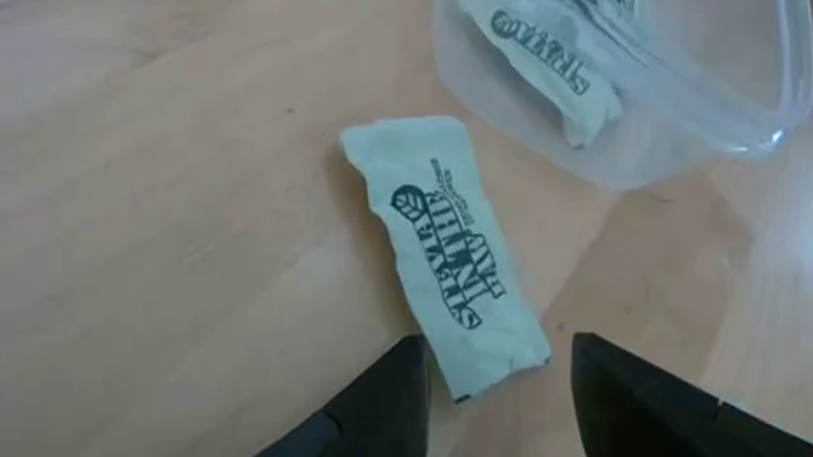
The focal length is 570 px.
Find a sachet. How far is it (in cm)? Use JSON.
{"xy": [447, 257], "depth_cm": 11.3}
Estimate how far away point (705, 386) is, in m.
0.15
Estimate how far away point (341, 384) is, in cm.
9.9
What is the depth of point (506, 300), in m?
0.12
